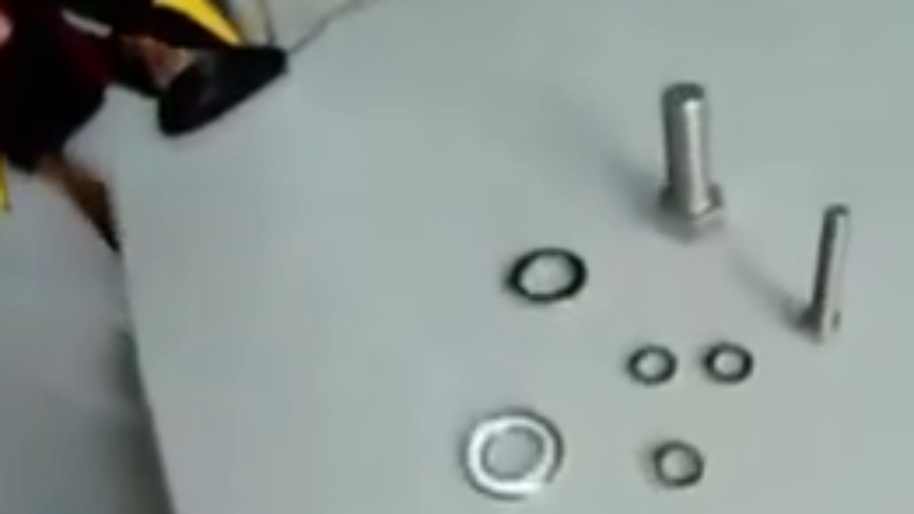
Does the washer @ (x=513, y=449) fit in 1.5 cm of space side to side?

no

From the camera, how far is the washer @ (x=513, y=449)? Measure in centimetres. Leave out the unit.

26.0

